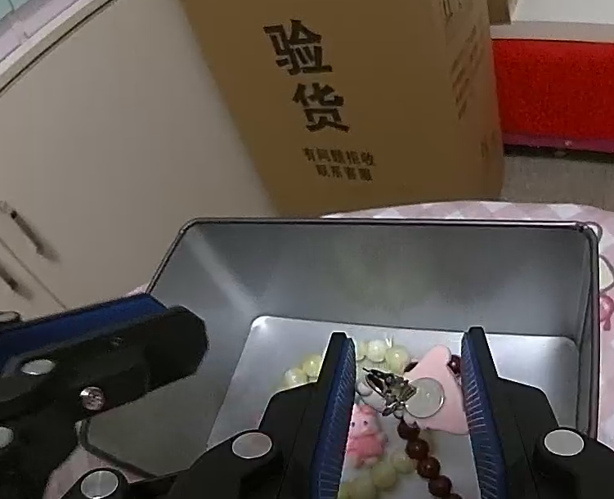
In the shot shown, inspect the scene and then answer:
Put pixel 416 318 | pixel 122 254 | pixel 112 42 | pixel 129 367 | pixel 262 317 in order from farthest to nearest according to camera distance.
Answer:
pixel 122 254 > pixel 112 42 > pixel 262 317 > pixel 416 318 > pixel 129 367

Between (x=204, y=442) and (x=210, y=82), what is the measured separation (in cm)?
85.3

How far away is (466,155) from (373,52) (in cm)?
26.6

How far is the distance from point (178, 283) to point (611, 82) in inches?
41.16

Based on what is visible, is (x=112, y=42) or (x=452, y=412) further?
(x=112, y=42)

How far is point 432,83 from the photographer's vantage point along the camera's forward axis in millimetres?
716

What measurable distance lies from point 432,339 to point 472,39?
2.502 ft

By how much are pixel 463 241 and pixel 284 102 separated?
792mm

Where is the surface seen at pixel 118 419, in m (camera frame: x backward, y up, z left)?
(-0.153, -0.055, 0.064)

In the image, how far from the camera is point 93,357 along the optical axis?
4.16 inches

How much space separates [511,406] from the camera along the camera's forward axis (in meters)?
0.09

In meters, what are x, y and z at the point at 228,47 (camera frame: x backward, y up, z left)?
(-0.842, 0.352, 0.149)

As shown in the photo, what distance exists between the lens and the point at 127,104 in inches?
31.06

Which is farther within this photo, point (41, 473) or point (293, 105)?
point (293, 105)

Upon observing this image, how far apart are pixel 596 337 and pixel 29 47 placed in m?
0.78

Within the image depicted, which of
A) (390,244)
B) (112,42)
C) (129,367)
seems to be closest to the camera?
(129,367)

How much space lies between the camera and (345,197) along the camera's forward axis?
1023 millimetres

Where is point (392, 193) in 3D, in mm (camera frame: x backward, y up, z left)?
(-951, 107, -161)

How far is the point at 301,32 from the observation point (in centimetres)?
74.3

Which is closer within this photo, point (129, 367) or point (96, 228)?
point (129, 367)

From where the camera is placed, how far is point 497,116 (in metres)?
1.04

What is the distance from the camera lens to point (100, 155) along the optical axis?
0.76 metres

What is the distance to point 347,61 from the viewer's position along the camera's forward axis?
29.66 inches
